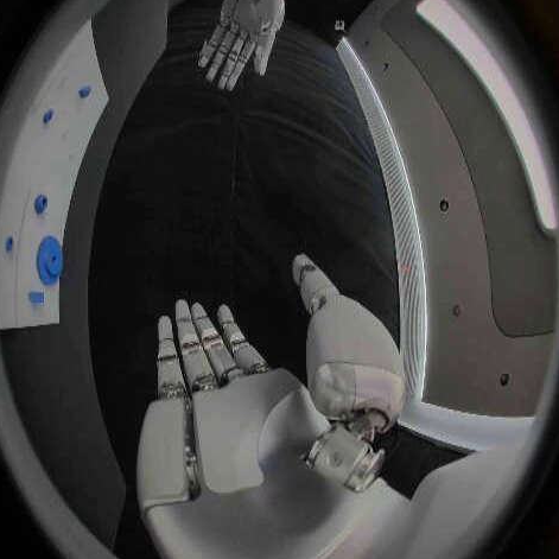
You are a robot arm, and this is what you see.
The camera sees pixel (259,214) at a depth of 26.7 inches.
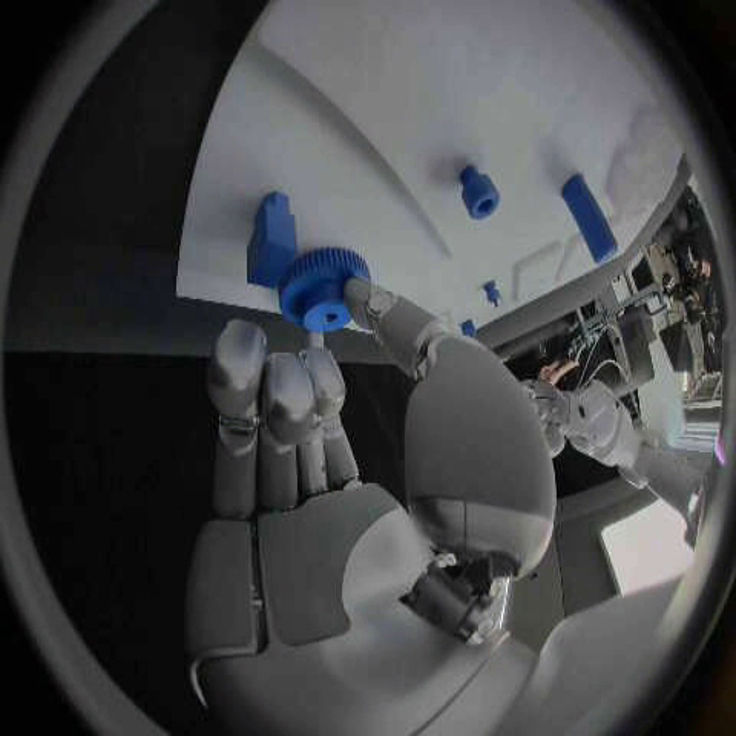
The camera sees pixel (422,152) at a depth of 2.3 inches.
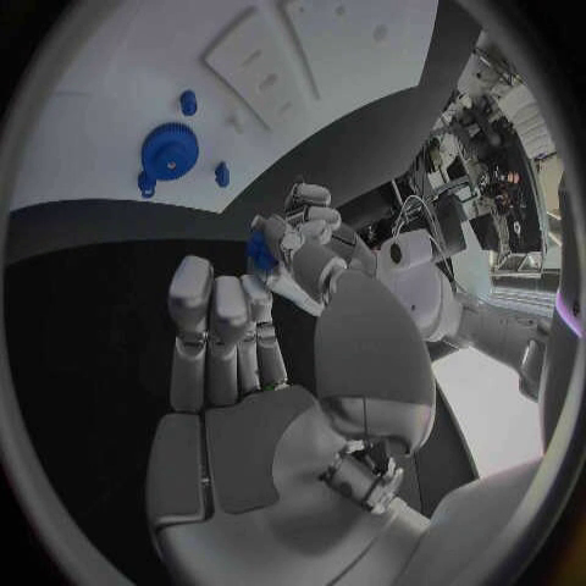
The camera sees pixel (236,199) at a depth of 11.3 inches.
